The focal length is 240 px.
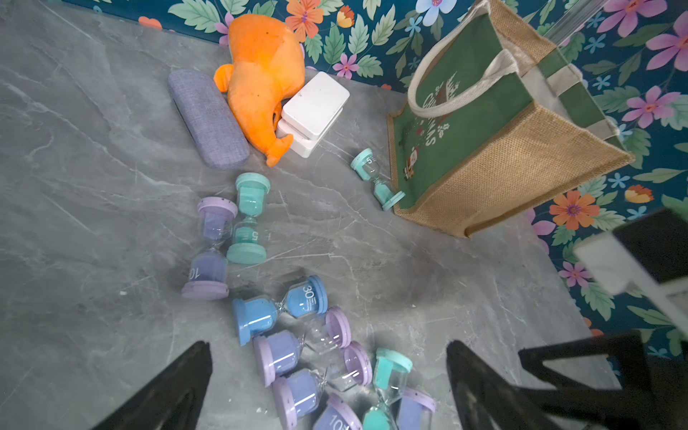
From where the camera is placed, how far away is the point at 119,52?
34.4cm

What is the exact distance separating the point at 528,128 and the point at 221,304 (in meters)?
0.391

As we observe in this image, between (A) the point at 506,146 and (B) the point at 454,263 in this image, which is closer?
(A) the point at 506,146

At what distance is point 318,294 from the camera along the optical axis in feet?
0.898

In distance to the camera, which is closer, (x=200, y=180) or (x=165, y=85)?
(x=200, y=180)

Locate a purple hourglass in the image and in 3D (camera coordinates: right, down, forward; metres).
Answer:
(210, 249), at (-0.131, 0.034, 0.258)

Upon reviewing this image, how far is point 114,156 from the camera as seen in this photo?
285 mm

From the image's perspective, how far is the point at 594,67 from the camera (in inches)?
21.22

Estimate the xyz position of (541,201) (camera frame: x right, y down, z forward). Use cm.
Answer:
(32.8, -2.1, 37.6)

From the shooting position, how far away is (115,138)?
294 millimetres

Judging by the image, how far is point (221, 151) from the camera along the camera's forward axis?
12.03 inches

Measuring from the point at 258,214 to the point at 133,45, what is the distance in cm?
31.4

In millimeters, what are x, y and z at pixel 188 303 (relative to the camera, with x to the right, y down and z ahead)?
(-152, 87, 255)

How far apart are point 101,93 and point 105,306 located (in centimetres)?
25.6

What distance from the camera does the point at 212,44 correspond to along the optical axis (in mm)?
428

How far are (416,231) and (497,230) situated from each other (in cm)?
24.1

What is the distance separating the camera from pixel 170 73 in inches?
12.90

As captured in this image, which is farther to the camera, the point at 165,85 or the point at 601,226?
the point at 601,226
